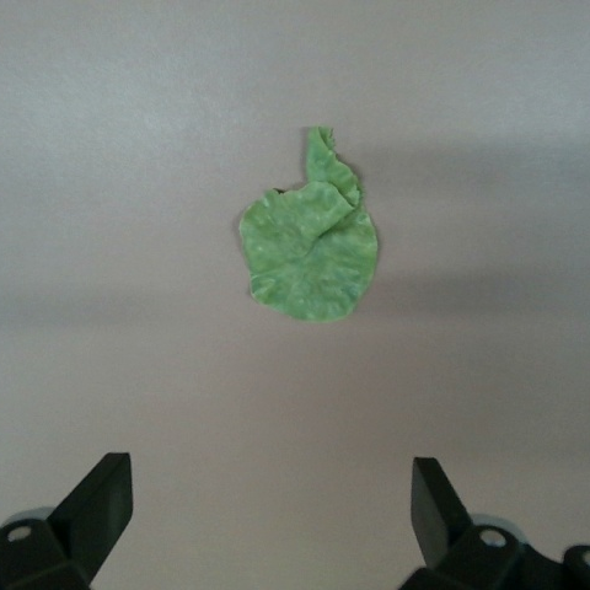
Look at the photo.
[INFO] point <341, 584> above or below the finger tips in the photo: below
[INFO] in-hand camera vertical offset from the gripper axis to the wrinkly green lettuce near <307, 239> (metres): 0.091 up
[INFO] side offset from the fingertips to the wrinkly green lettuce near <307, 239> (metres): 0.014 to the right
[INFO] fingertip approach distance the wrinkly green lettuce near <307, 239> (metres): 0.213
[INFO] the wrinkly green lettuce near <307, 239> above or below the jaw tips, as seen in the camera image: above
